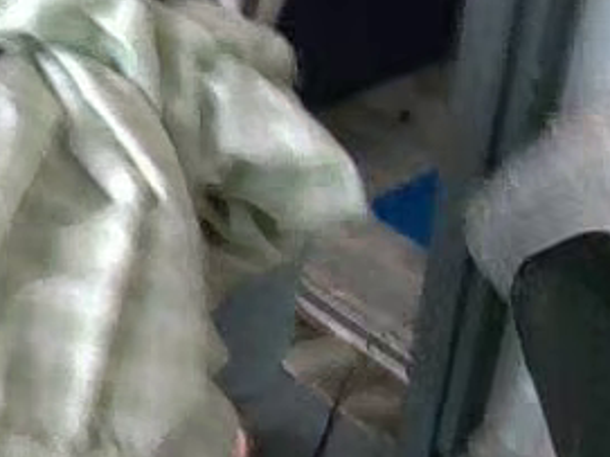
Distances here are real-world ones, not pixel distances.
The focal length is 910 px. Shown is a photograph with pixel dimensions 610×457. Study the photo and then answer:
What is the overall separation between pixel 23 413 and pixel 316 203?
0.17m

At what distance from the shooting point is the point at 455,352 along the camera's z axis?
0.96 meters

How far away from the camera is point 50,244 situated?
0.33 m

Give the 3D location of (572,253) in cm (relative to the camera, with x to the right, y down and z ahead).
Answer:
(2.8, 0.3, 10.4)

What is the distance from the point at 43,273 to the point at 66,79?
0.09 meters

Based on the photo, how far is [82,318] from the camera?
30.9cm

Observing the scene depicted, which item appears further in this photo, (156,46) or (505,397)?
(505,397)

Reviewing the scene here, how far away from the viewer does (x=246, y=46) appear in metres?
0.43

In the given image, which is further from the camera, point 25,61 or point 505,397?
point 505,397

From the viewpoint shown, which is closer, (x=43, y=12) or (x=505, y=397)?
(x=43, y=12)

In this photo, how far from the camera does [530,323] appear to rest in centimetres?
10.9

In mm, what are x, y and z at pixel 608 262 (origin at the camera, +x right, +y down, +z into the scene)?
(30, 3, 97)

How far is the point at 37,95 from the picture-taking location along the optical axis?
0.35 metres

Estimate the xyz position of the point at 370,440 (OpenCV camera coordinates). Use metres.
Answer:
(0.074, 0.251, 1.111)

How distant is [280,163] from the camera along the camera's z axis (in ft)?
1.32

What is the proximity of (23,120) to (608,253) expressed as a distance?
0.913 feet

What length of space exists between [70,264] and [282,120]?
0.416 feet

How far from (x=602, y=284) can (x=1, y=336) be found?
0.25 metres

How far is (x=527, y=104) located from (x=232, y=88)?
0.48 m

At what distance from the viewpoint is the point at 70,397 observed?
293 mm

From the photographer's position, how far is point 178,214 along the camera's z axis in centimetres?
34.5
